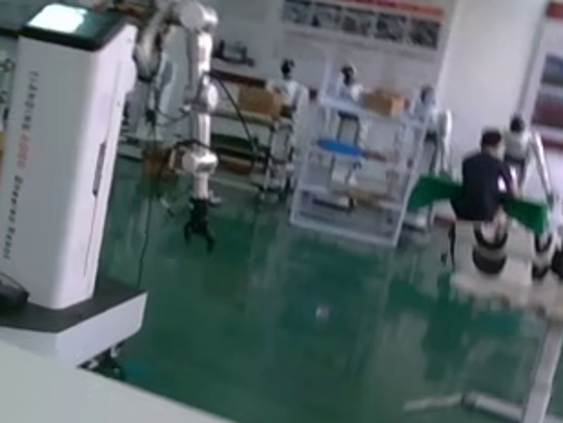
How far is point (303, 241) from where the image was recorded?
5.438 metres

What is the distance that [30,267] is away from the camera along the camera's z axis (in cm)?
220.7

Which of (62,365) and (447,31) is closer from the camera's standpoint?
(62,365)

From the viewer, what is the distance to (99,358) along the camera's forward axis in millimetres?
2410

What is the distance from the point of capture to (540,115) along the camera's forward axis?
5947 mm

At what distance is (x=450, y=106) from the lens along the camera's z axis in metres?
6.145

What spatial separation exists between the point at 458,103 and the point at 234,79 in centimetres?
205.7

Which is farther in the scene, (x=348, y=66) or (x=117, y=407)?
(x=348, y=66)

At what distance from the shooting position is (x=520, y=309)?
1716 mm

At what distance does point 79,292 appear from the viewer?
2319 millimetres

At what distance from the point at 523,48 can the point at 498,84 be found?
1.230 ft

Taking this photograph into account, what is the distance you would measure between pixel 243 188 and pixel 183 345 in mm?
3435

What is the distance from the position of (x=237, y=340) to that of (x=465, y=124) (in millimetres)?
3645

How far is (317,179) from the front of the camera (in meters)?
6.043

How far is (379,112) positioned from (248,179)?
4.448 feet

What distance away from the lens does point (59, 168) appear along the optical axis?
2184 mm

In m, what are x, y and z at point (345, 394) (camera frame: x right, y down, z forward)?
(0.255, 0.727, 2.806)

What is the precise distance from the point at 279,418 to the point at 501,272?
42.26 inches

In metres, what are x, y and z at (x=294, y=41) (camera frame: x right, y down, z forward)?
(0.128, -1.537, 6.546)

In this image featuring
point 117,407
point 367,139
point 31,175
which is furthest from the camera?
point 367,139

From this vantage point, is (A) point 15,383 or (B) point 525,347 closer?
(A) point 15,383

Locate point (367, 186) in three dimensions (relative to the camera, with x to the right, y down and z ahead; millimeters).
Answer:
(724, -205, 5968)

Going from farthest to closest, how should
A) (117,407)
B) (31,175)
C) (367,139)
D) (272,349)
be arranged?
(367,139), (272,349), (31,175), (117,407)
